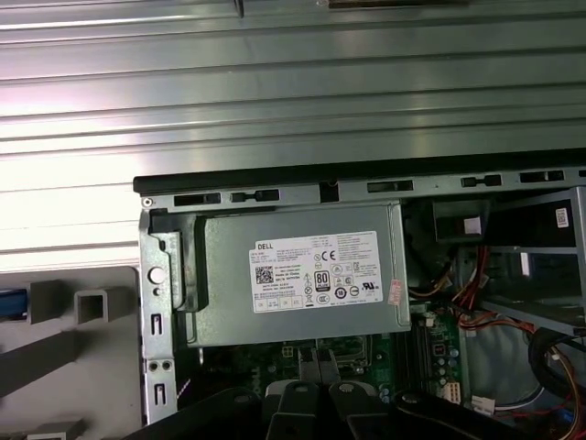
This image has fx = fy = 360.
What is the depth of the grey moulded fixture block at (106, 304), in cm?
32.1
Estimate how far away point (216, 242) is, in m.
0.216
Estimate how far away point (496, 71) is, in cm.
39.1
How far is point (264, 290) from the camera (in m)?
0.215
